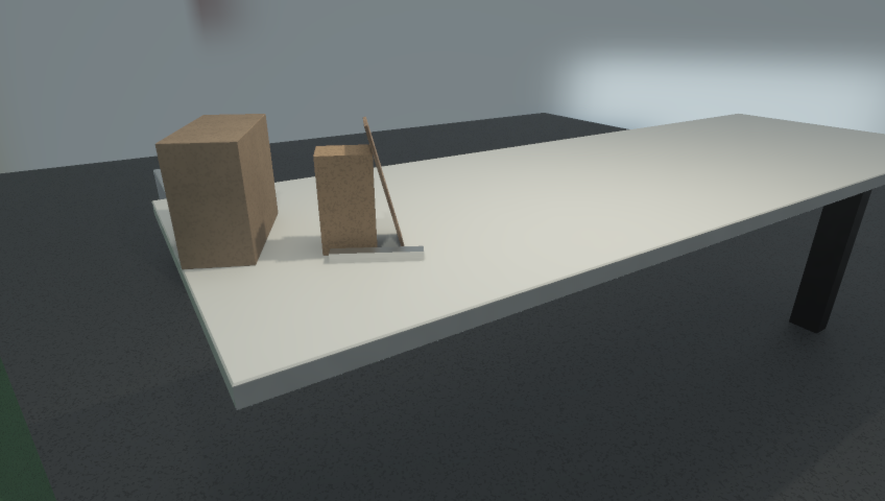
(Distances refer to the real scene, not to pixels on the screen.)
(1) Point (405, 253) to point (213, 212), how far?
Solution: 248 millimetres
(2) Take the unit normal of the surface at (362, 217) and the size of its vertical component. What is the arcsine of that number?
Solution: 0 deg
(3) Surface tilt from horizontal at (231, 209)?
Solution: 90 deg
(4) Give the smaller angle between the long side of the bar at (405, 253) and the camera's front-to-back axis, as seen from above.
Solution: 86 deg
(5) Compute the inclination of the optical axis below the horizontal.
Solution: 23 deg
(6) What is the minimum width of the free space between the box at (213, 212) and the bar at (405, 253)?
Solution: 96 millimetres
